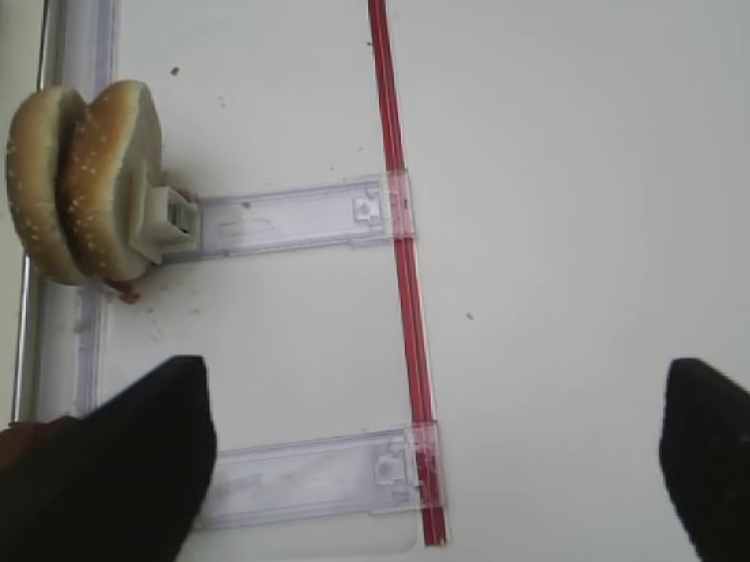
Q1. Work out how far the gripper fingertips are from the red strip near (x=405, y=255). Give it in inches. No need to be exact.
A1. ~9 inches.

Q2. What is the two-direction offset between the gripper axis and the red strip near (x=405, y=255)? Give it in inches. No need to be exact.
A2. 1 inch to the left, 3 inches down.

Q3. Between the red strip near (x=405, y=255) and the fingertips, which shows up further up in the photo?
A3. The red strip near (x=405, y=255) is further up in the photo.

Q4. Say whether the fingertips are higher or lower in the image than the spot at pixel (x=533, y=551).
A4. The fingertips are higher in the image.

